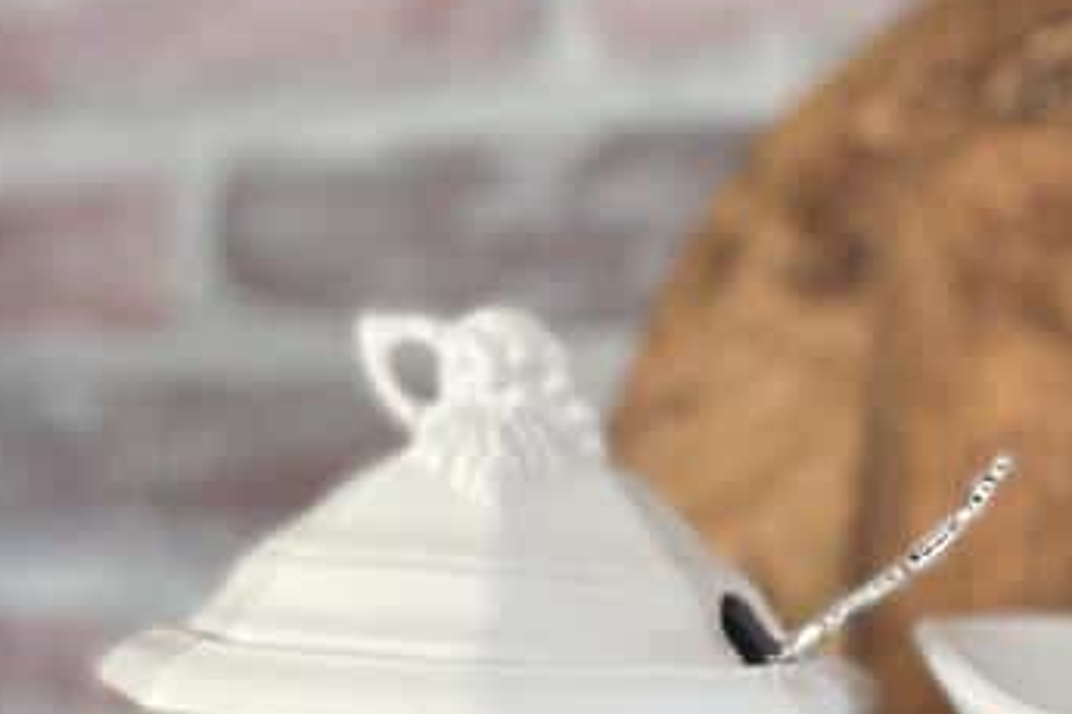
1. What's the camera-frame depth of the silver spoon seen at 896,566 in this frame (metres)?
0.575 m.
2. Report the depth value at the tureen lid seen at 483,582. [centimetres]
56.9 cm.
